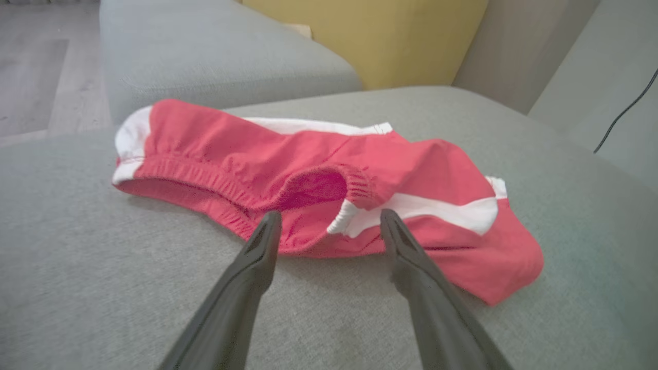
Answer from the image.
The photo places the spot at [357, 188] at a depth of 5.1 in.
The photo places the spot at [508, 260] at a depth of 6.0 in.
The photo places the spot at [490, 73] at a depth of 28.6 in.
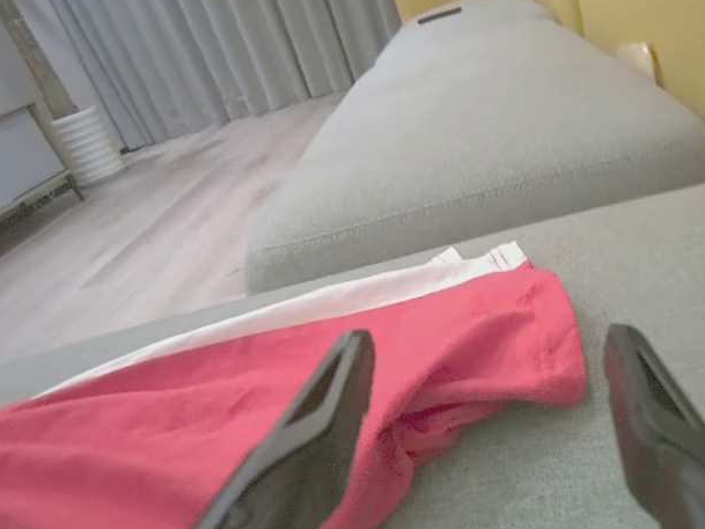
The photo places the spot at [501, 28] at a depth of 53.3 in.
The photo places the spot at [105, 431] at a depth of 10.8 in.
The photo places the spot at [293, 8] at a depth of 144.7 in.
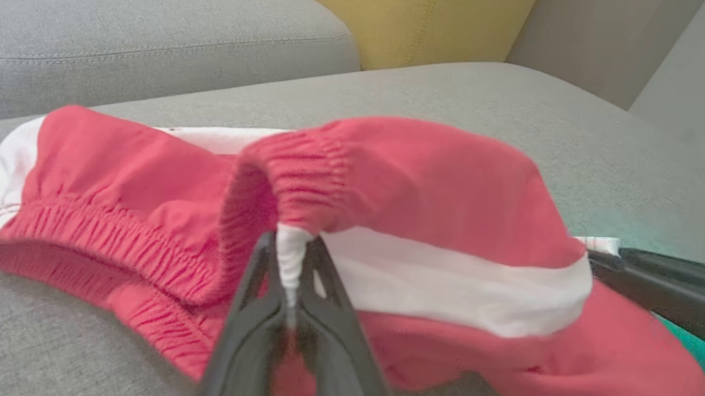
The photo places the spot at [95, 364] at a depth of 5.5 in.
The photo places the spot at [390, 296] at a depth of 4.5 in.
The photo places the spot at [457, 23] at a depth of 28.0 in.
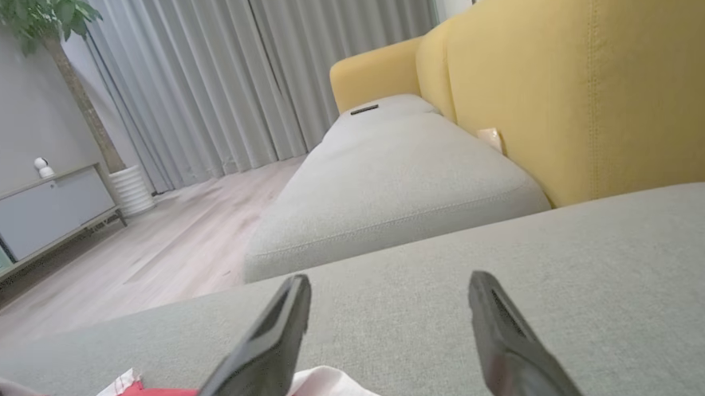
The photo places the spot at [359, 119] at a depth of 72.3 in.
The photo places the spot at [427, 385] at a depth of 8.9 in.
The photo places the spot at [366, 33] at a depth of 144.9 in.
